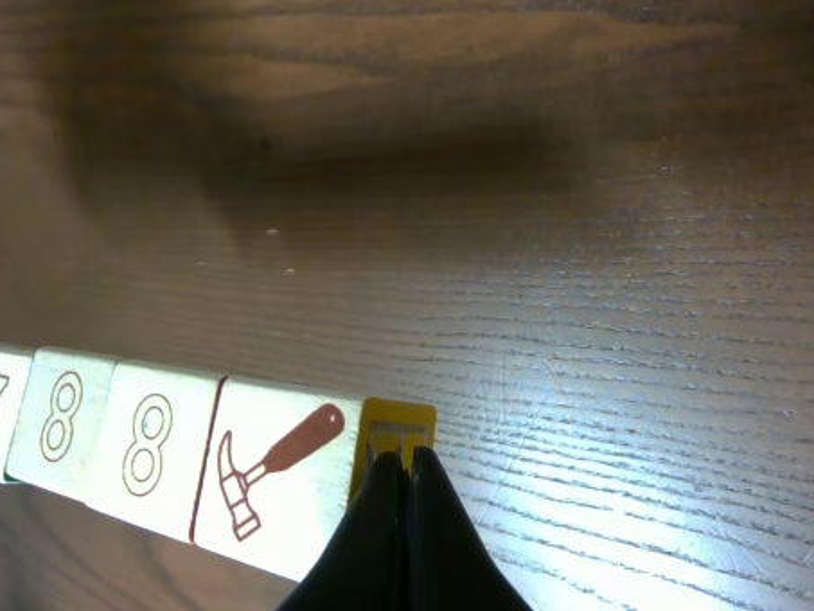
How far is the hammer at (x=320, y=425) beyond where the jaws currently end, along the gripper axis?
0.5 in

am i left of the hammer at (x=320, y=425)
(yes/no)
no

